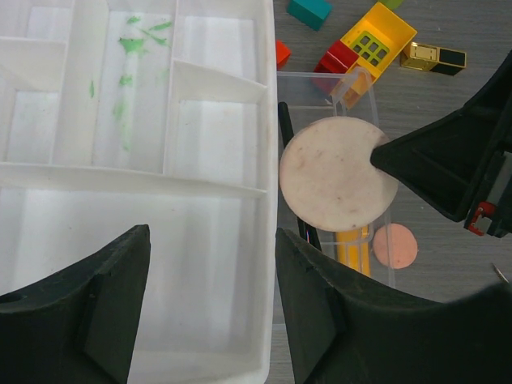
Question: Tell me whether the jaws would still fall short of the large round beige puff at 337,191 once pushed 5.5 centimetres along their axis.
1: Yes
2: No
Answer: 1

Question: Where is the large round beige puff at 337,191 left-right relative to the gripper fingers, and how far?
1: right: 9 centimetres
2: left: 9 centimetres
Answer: 1

